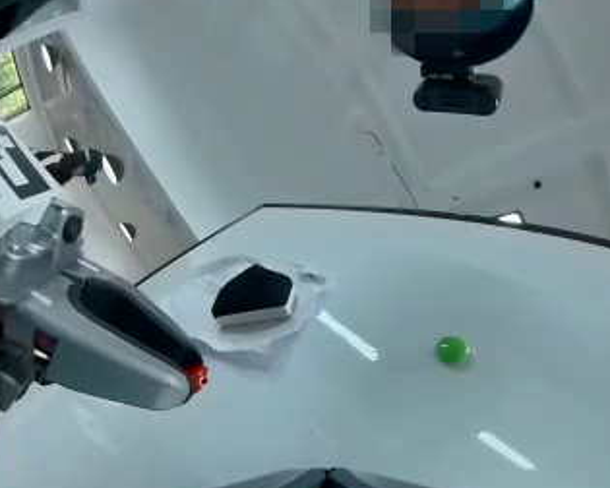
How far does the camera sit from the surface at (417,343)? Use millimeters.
263
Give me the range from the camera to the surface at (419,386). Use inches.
8.6
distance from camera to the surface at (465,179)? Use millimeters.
2333
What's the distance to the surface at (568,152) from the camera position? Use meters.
1.630
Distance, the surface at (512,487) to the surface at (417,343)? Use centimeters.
15.6
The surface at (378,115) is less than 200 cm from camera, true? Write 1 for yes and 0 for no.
0
